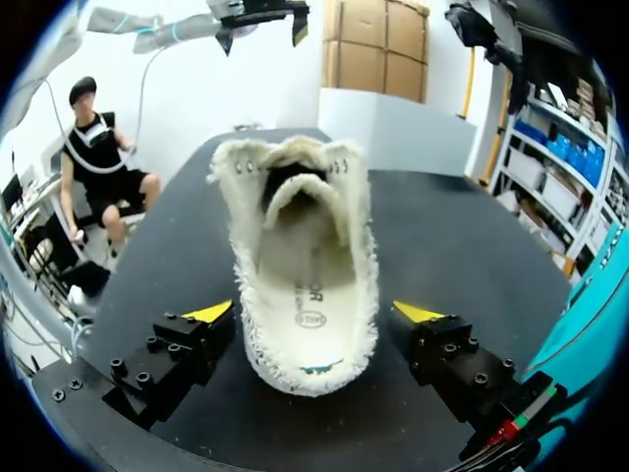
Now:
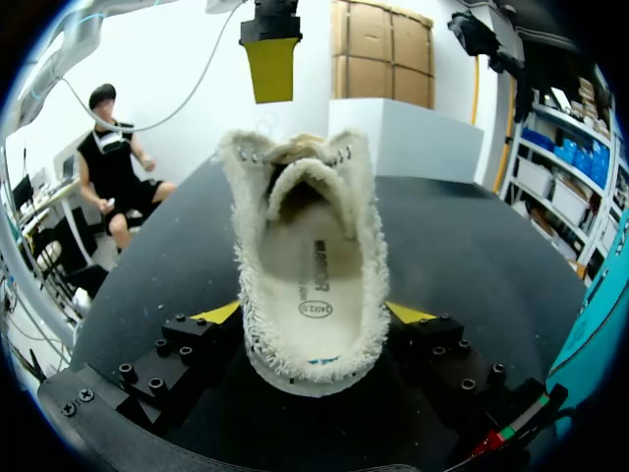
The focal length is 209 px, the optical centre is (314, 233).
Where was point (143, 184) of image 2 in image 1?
[130, 173]
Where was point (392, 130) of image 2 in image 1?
[385, 123]
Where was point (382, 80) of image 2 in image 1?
[375, 66]
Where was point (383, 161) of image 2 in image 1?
[375, 154]
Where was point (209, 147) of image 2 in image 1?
[196, 139]
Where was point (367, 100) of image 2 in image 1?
[359, 93]
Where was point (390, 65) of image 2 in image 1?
[383, 51]
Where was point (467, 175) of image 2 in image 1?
[457, 168]
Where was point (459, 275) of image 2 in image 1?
[447, 274]
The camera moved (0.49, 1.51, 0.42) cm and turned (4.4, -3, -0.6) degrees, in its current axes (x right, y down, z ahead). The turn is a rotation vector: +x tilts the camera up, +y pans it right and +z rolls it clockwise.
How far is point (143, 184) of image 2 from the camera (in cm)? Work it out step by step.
Same point in image 1: (130, 173)
Lens distortion: too large to triangulate
Depth ≈ 100.9 cm
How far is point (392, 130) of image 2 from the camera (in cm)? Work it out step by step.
Same point in image 1: (385, 123)
Lens distortion: too large to triangulate
Depth ≈ 30.7 cm
